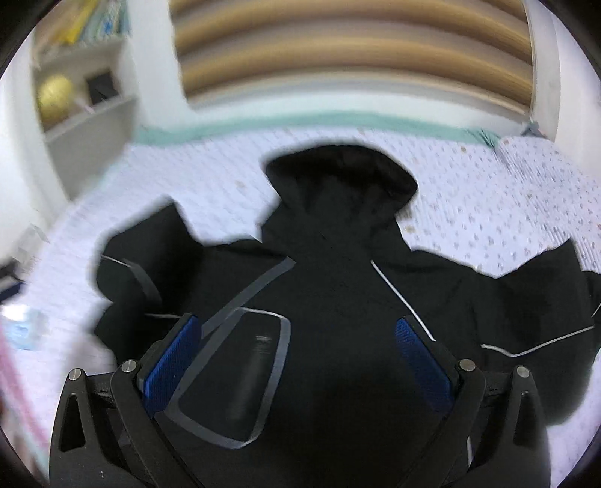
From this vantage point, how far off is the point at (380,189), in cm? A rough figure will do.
39 cm

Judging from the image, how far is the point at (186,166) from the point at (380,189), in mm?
594 mm

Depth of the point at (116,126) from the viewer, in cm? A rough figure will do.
74 cm

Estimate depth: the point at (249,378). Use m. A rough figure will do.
0.22 m

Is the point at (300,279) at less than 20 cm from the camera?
No

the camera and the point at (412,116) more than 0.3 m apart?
Yes

